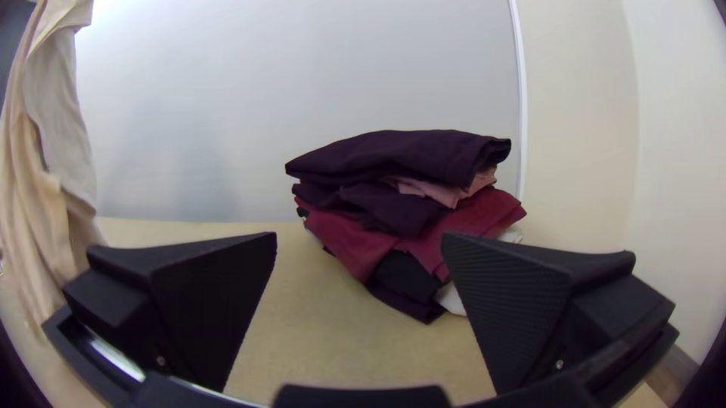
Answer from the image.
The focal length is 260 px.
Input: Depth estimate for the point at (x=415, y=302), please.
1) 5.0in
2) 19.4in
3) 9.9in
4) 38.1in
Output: 3) 9.9in
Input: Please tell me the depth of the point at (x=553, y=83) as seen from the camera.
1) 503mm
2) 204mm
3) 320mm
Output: 1) 503mm
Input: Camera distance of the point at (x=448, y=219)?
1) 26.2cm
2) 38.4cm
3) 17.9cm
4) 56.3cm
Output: 1) 26.2cm
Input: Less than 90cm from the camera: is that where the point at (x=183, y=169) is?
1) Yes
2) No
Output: 1) Yes
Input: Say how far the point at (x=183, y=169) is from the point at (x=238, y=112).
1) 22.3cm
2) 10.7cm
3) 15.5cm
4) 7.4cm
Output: 1) 22.3cm
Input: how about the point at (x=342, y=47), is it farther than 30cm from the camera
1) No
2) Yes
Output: 2) Yes
